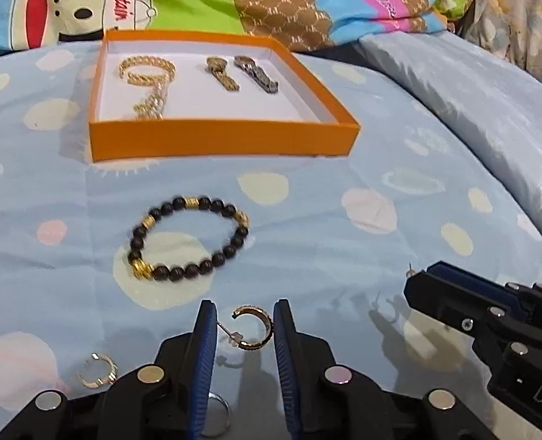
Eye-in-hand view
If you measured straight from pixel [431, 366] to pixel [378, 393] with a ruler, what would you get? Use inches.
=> 5.0
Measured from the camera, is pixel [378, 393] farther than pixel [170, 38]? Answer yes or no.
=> no
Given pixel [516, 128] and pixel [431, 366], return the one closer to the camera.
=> pixel [431, 366]
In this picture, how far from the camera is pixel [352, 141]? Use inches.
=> 10.9
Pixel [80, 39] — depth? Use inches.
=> 14.2
